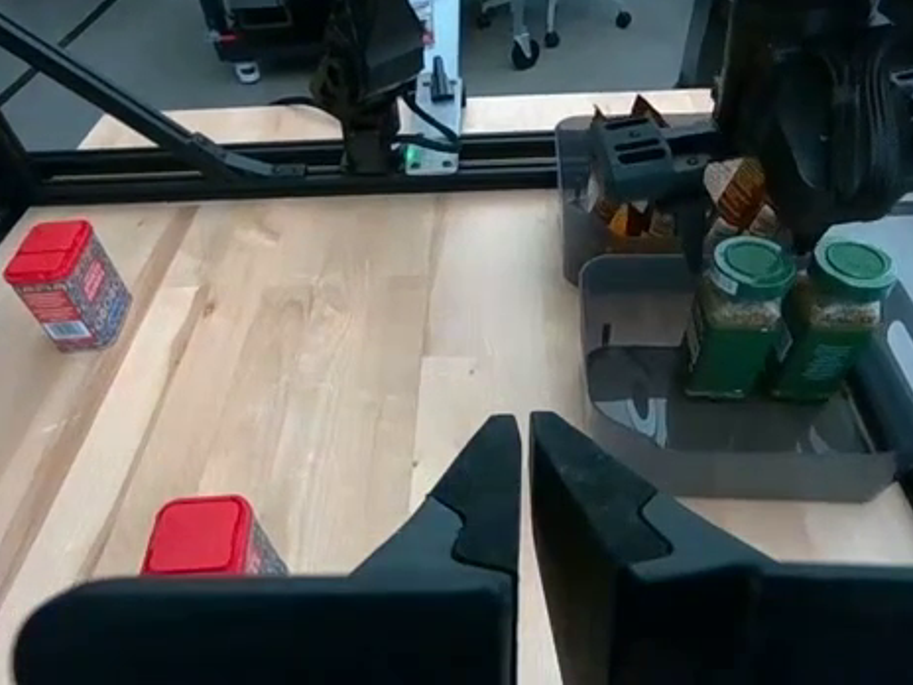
If I poke the lid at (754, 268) on its left side, will it slide toward the centre of the photo?
=> no
Assuming x increases rightward, does the lid have a larger x-coordinate than the image's centre pixel?
=> yes
